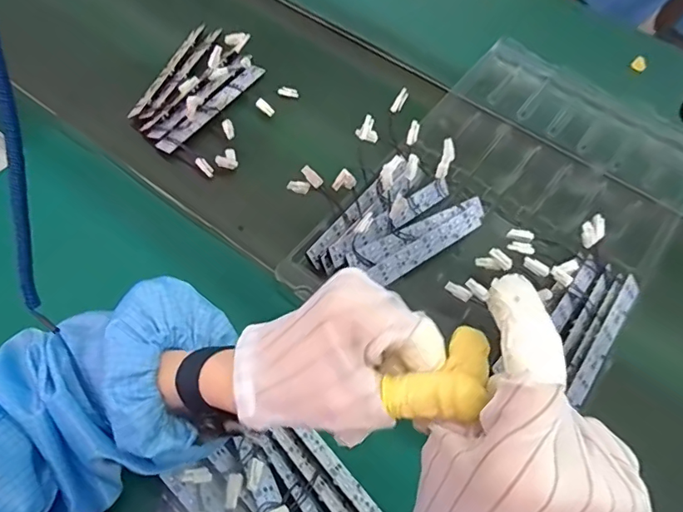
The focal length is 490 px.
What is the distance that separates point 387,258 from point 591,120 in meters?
0.381

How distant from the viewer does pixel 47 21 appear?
1.697ft

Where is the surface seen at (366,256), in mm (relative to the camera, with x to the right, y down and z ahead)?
(22, 2, 521)

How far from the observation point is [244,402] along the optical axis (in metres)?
0.229

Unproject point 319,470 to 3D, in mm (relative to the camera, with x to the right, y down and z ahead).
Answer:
(-20, 186, 415)

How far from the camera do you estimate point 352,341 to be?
0.217 meters

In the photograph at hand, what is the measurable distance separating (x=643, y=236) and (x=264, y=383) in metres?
0.559

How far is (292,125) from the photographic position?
0.645 m

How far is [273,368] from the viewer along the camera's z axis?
8.93 inches

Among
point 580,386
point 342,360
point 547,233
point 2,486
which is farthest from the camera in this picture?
point 547,233

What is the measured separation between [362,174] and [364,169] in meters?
0.011

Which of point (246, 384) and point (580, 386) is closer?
point (246, 384)

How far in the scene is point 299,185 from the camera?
52.4 cm

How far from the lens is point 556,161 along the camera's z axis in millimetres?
673

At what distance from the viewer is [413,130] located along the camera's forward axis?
600mm

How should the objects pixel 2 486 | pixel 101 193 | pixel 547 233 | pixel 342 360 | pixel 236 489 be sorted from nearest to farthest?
pixel 342 360, pixel 2 486, pixel 236 489, pixel 547 233, pixel 101 193

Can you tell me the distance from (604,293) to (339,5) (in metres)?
0.625

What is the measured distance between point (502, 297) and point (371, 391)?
0.066 metres

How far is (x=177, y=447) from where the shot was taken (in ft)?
0.921

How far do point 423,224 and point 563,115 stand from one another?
0.295 metres

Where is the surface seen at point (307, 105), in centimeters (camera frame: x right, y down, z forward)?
(-5.0, -19.7, 66.7)

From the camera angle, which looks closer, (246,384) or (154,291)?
(246,384)

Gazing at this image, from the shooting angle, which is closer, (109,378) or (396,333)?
(396,333)
